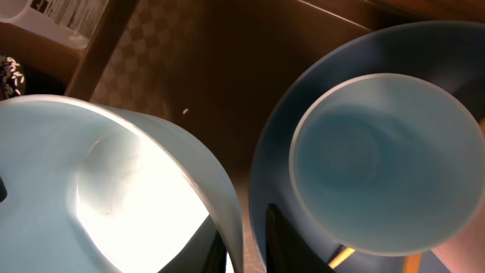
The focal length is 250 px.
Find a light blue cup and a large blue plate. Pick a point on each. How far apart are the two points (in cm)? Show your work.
Light blue cup: pixel (406, 145), depth ~ 14.2 cm
Large blue plate: pixel (430, 50), depth ~ 14.5 cm
Difference in the image plane ~ 5.8 cm
Depth difference = 14.5 - 14.2 = 0.3 cm
Distance = sqrt(difference in the image plane**2 + depth difference**2) = sqrt(5.8**2 + 0.3**2) = 5.8 cm
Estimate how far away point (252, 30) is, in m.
0.204
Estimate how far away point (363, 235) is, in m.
0.113
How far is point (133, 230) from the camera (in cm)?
13.1
